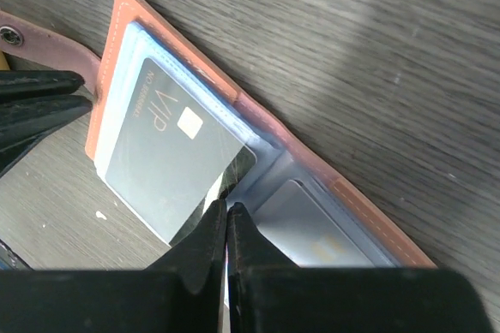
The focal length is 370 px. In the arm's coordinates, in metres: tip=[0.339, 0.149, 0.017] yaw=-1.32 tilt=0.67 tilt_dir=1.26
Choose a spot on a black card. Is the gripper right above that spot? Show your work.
Black card: at (180, 162)
Where the gripper would land: (237, 198)
Offset right in the picture ≈ -0.021 m
Offset up in the picture ≈ 0.017 m
Picture right, in the arm's axes = (cos(yaw), sin(yaw)) = (cos(-1.32), sin(-1.32)) = (0.248, -0.969)
Picture up, in the arm's axes = (-sin(yaw), cos(yaw)) = (0.969, 0.248)
Move = offset right × picture right + offset up × picture up = -0.021 × (0.248, -0.969) + 0.017 × (0.969, 0.248) = (0.011, 0.025) m
Target = tip + move = (0.339, 0.149) + (0.011, 0.025) = (0.350, 0.174) m
Length of the move = √(0.011² + 0.025²) = 0.027 m
Lined up (within 0.02 m)? 0.027 ≥ 0.02, so no
